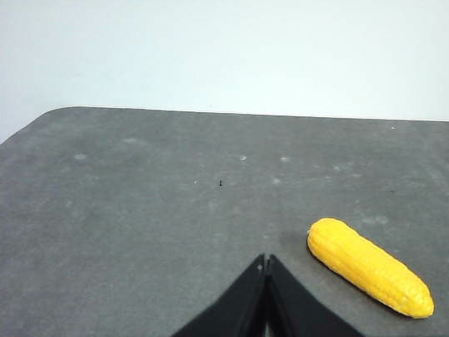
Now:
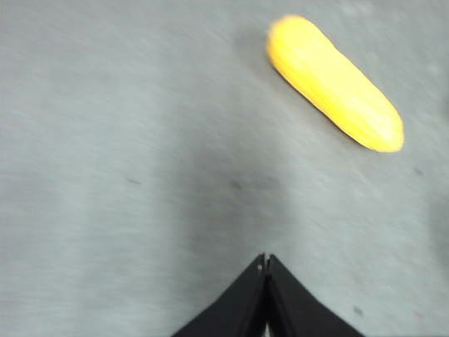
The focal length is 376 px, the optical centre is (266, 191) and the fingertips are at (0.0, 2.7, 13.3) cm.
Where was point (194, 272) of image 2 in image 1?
out of view
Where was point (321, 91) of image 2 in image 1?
[354, 265]
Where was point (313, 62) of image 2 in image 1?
[344, 244]
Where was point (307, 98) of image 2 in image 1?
[343, 276]
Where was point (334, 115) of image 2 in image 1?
[368, 286]
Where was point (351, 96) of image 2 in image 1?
[380, 267]
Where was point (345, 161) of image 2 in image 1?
[384, 327]
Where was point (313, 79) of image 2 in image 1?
[346, 256]
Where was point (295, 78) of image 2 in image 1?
[330, 259]
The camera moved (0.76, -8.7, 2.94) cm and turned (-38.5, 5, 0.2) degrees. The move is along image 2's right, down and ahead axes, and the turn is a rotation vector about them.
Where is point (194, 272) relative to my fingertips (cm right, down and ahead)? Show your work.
Same point in image 1: out of view, so can't triangulate
Depth by eye: about 25.5 cm
Right of the camera = (x - centre x) * depth / focal length = (194 - 266) * 25.5 / 376 = -4.9 cm
Down from the camera = (y - centre y) * depth / focal length = (272 - 191) * 25.5 / 376 = 5.5 cm
From the fingertips = (right, down, depth) - fingertips = (-4.9, 5.5, 25.5) - (0.0, 2.7, 13.3) = (-4.9, 2.8, 12.2) cm
If I closed now, would that point be between the fingertips? no
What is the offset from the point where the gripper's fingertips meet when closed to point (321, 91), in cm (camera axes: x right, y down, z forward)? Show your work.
Same point in image 1: (354, 265)
Lens distortion: small
Corrected for the turn = (354, 265) rotated by (38.5, -5, -0.2) degrees = (326, -3)
Shift in y = -3 - 91 = -94 px
Pixels from centre = -3 - 191 = -194 px
Depth = (focal length * move down - pixels from centre * move ahead) / shift = (376 * (-8.7) - (-194) * 2.94) / (-94) = (-3271.2 - (-570.36)) / (-94) = -2700.84 / (-94) = 28.7 cm
Right of the camera = (x - centre x) * depth / focal length = (321 - 266) * 28.7 / 376 = 4.2 cm
Down from the camera = (y - centre y) * depth / focal length = (91 - 191) * 28.7 / 376 = -7.6 cm
From the fingertips = (right, down, depth) - fingertips = (4.2, -7.6, 28.7) - (0.0, 2.7, 13.3) = (4.2, -10.3, 15.4) cm
If I closed now, would that point be between the fingertips? no
